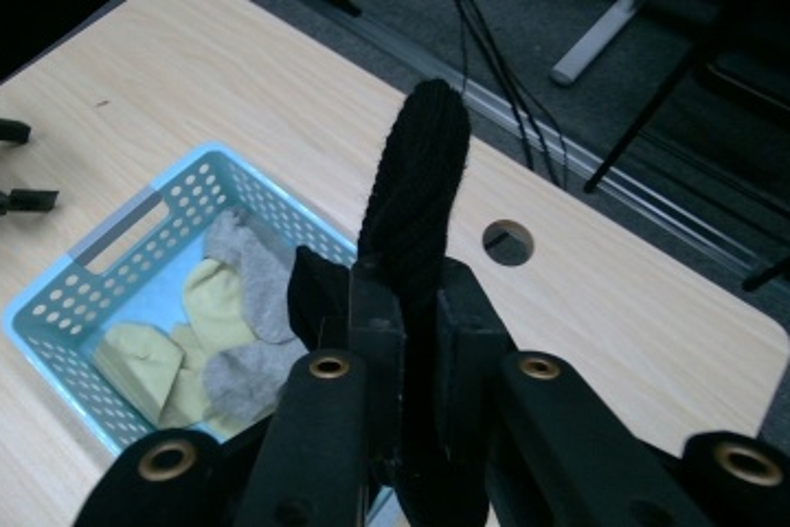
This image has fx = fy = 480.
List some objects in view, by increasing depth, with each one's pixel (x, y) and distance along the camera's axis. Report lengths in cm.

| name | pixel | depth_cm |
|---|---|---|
| gray sock | [242, 385] | 36.1 |
| light blue plastic basket | [60, 319] | 37.2 |
| pale yellow sock | [189, 402] | 38.3 |
| pale yellow sock | [139, 361] | 39.3 |
| pale yellow sock | [211, 295] | 42.0 |
| gray sock | [264, 262] | 42.0 |

